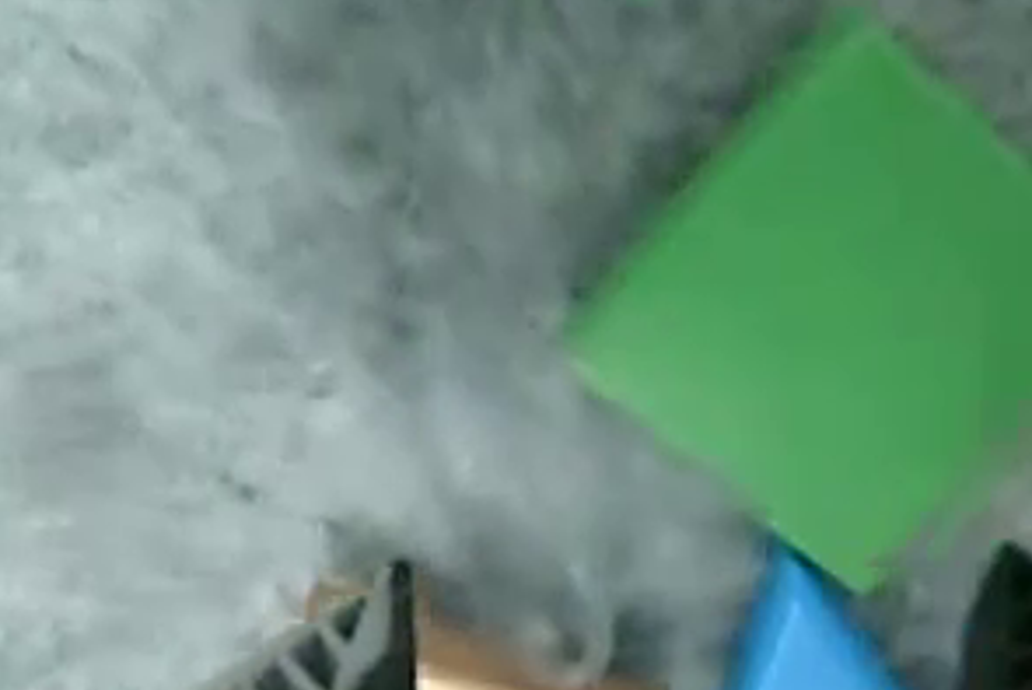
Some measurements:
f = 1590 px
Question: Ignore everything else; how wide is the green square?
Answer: roughly 3.8 cm

